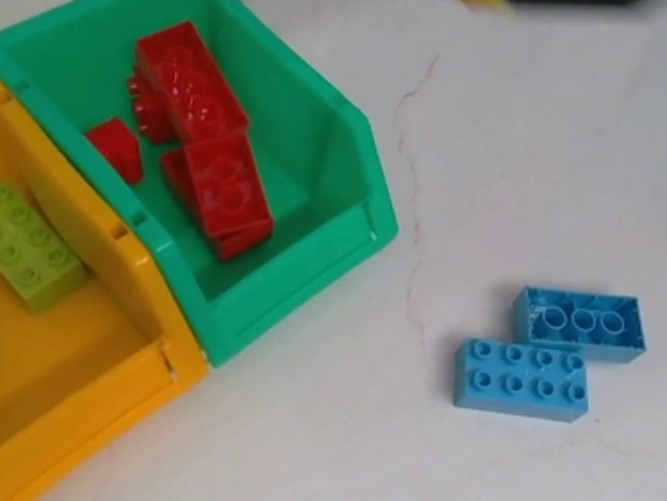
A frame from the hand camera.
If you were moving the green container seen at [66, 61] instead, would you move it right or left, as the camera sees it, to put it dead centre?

right

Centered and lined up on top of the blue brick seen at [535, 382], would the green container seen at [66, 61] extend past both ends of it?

yes

